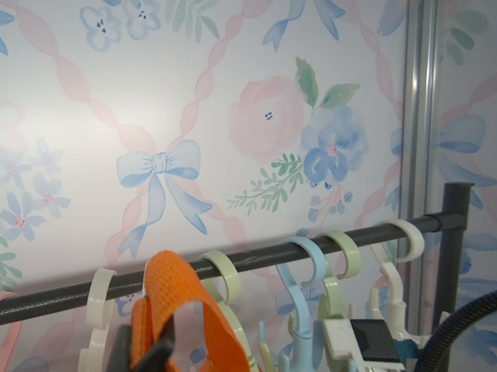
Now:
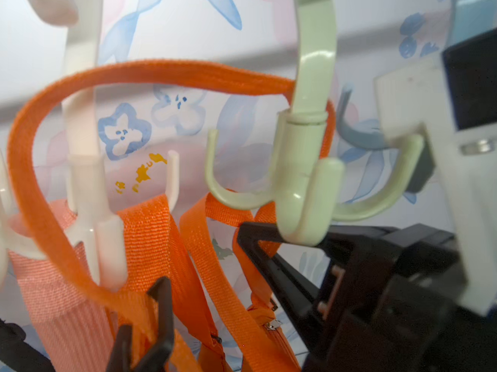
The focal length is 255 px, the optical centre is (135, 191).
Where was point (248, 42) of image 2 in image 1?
[212, 240]
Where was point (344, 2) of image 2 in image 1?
[264, 220]
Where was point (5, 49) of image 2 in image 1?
[61, 242]
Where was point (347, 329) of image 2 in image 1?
out of view
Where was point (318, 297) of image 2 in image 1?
out of view
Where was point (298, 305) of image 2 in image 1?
out of view
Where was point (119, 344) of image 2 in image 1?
on the gripper
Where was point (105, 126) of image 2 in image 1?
hidden
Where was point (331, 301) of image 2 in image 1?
out of view
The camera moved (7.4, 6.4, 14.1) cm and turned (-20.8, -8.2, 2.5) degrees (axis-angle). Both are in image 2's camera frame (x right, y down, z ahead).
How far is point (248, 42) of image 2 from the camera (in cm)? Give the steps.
Same point in image 1: (212, 240)
Lens distortion: small, but non-square pixels can throw off triangulation
Depth by eye ~ 27.3 cm
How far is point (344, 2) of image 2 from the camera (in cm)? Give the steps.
Same point in image 1: (264, 220)
Lens distortion: small, but non-square pixels can throw off triangulation
Depth by eye ~ 26.8 cm
